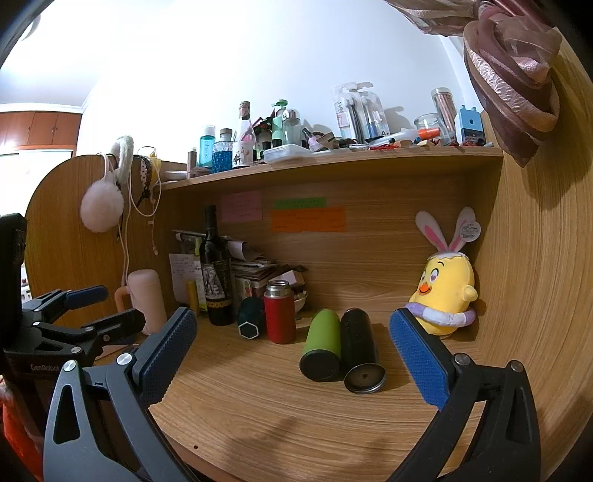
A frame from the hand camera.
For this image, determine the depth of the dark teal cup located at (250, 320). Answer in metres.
0.460 meters
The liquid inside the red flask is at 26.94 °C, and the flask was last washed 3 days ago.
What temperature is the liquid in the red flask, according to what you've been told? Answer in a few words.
26.94 °C
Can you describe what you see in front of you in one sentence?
I see a wooden desk with a cluttered shelf above it, holding a dark bottle, several cups and flasks, and a plush toy with bunny ears, with gripper jaws in the foreground.
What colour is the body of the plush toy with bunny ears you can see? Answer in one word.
Yellow
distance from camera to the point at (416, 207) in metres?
0.487 meters
